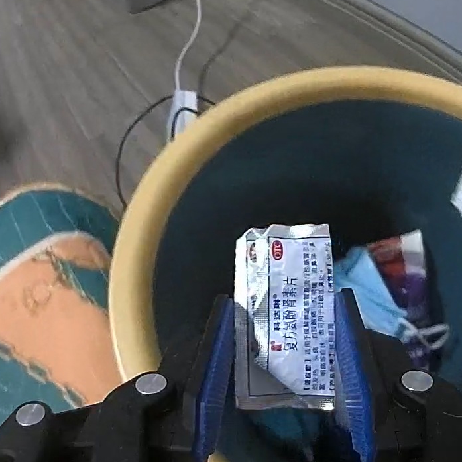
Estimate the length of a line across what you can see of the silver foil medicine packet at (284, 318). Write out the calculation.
Actual size: about 5.6 cm
Edge pixels: (284, 224), (285, 408)
Size in pixels = sqrt((285 - 284)^2 + (408 - 224)^2) = 184 px
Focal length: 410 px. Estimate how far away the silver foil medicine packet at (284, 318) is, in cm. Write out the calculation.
Depth = focal length * actual size / size in pixels = 410 * 5.6 / 184 = 12.5 cm
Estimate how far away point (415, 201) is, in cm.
30.9
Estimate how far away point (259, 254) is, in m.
0.123
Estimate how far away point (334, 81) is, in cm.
23.9
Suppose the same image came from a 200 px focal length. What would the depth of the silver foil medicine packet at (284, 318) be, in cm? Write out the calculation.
Depth = focal length * actual size / size in pixels = 200 * 5.6 / 184 = 6.1 cm
